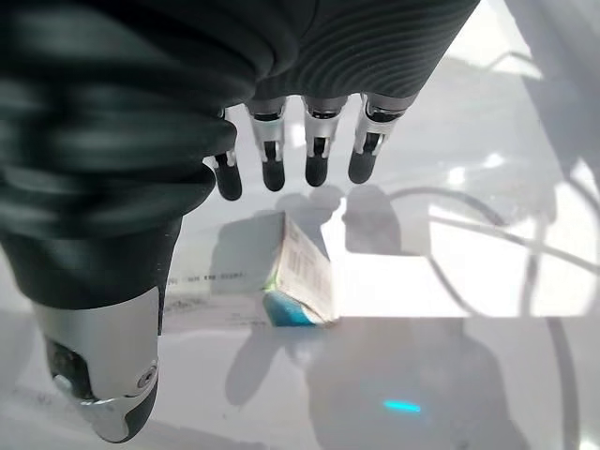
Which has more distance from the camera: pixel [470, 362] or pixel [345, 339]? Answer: pixel [345, 339]
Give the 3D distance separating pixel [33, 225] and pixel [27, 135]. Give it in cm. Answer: 1.3 cm
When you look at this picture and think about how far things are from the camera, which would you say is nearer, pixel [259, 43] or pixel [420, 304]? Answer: pixel [259, 43]
